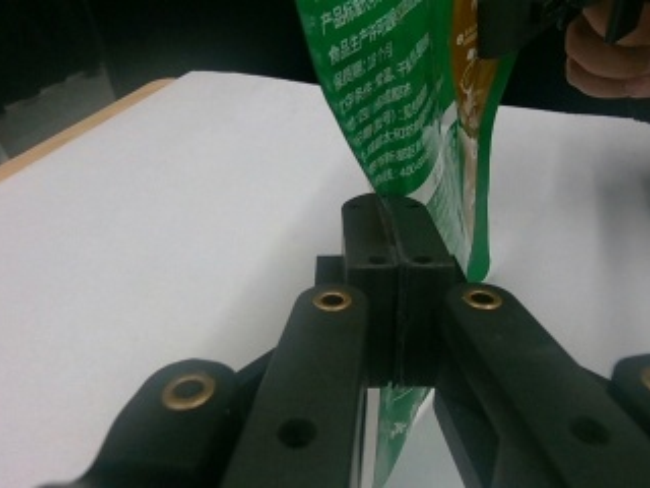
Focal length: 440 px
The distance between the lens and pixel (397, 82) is 4 in.
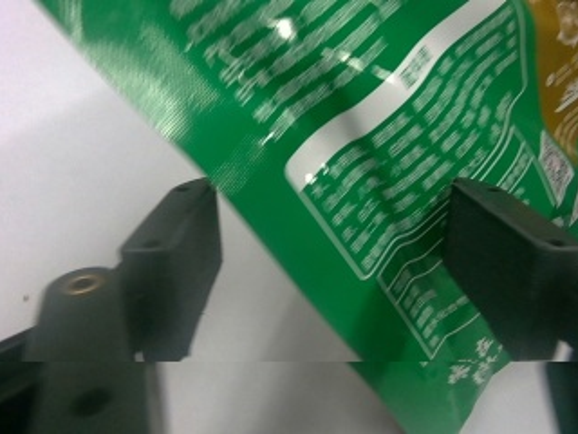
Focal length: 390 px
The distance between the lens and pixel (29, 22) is 11 in.
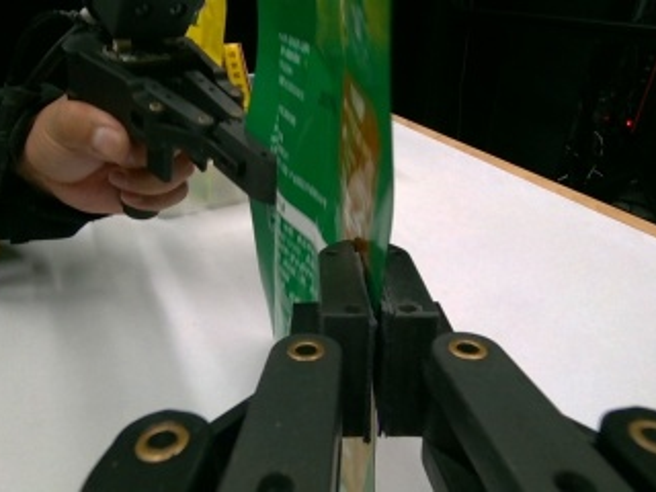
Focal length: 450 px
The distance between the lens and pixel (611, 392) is 10 in.
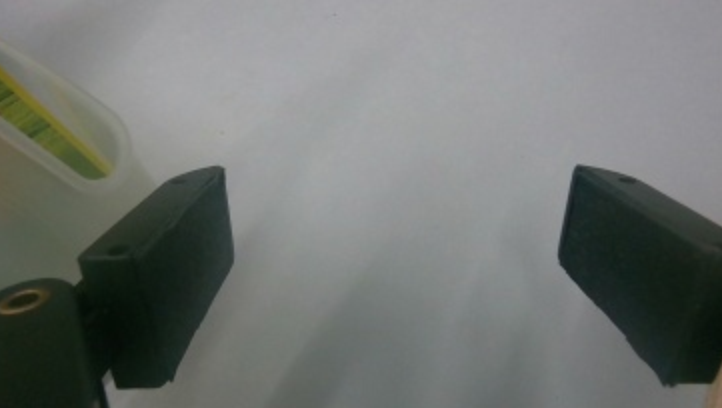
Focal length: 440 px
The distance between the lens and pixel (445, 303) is 5 in.
